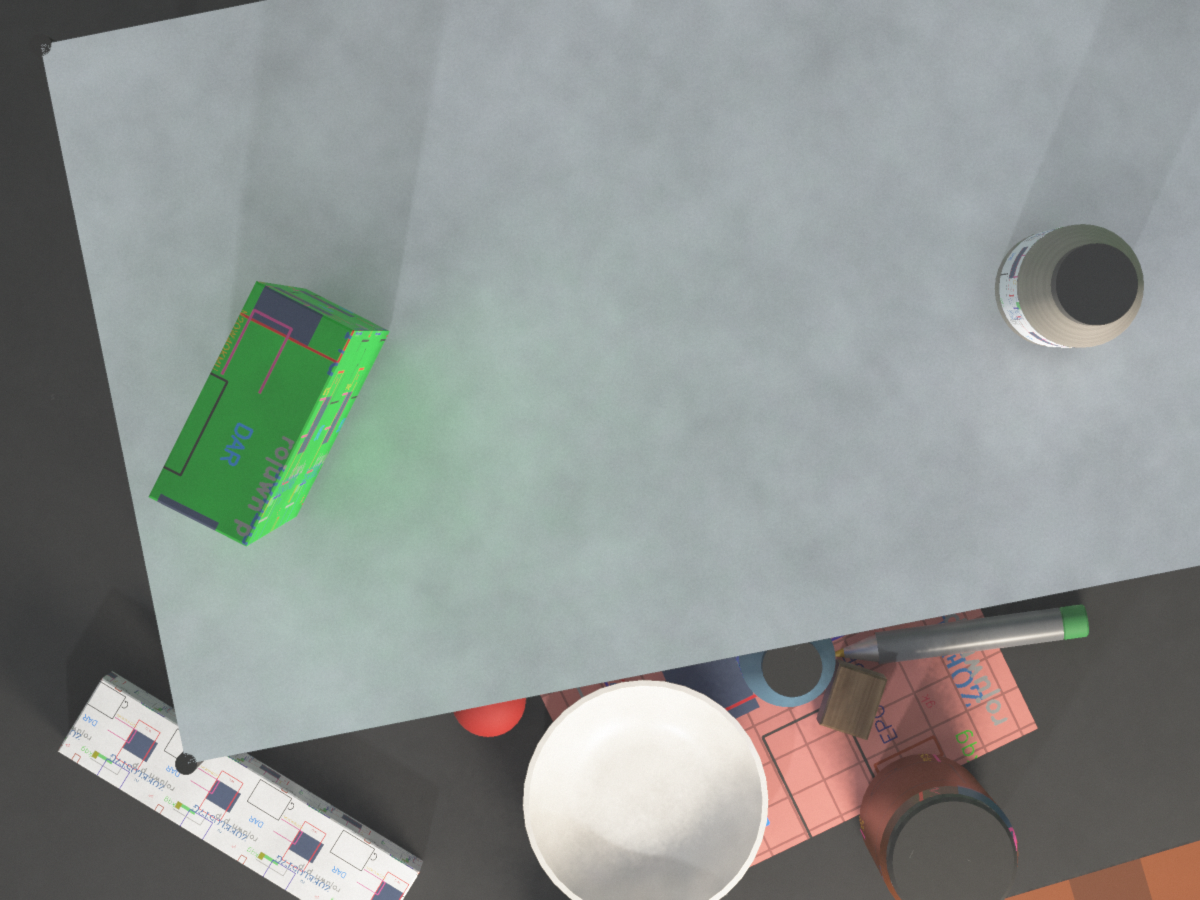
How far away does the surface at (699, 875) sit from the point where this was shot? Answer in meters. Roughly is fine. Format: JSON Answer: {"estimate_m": 1.7}
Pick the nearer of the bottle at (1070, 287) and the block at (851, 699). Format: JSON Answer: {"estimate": "bottle"}
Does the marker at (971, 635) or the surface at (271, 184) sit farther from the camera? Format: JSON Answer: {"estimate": "marker at (971, 635)"}
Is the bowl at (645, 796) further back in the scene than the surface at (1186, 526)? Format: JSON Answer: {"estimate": true}
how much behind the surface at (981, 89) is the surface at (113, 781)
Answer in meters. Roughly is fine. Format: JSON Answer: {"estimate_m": 0.4}
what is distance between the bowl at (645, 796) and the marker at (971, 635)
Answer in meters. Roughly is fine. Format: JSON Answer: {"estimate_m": 0.2}
